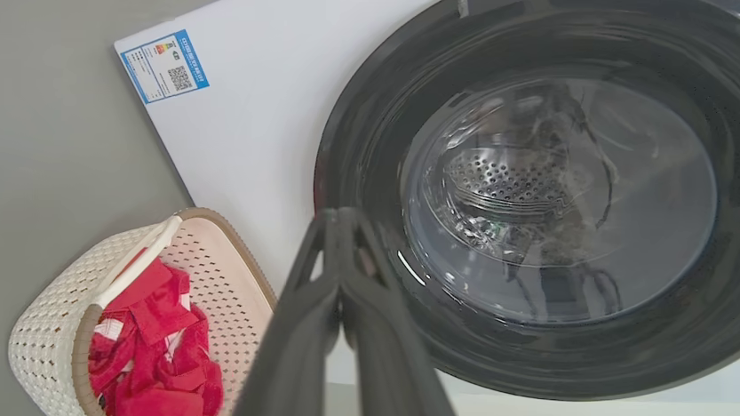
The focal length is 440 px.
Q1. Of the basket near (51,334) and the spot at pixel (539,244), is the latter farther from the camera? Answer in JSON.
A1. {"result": true}

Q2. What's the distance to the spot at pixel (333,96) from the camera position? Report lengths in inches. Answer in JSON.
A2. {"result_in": 20.0}

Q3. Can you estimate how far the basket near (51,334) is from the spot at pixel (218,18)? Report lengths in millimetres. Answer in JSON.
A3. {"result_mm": 371}

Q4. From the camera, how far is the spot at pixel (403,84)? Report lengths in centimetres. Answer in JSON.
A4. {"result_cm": 46.2}

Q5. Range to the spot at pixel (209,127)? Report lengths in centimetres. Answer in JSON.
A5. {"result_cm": 57.6}

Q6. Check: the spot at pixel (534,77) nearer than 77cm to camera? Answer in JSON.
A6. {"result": true}

